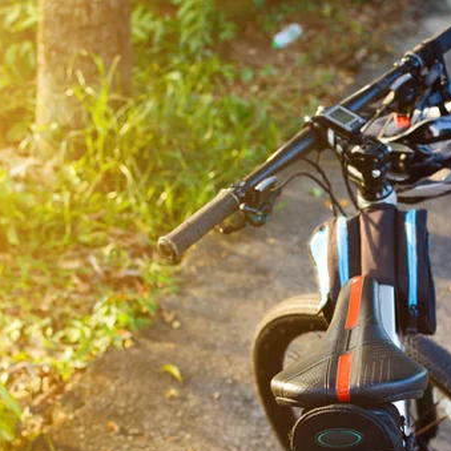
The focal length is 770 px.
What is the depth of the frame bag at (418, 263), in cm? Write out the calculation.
Endpoints: (414, 208), (417, 333)
True size ≈ 33.3 cm
Size in the image = √((417 − 414)² + (333 − 208)²) = 125 px
Distance from the camera = focal length × true size ÷ size in the image = 770 × 33.3 ÷ 125 = 205.1 cm
